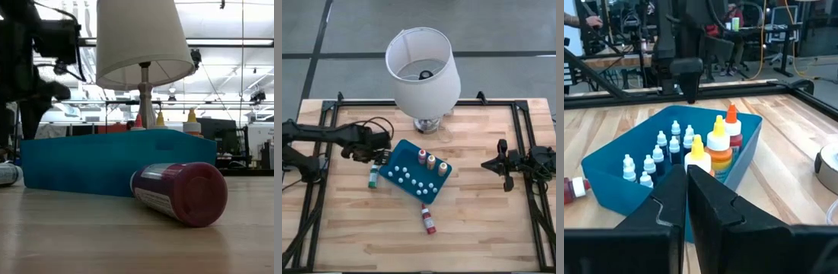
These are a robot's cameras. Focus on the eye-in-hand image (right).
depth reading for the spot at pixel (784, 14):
378.0 centimetres
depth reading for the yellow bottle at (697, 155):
25.8 centimetres
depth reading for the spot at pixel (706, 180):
8.9 centimetres
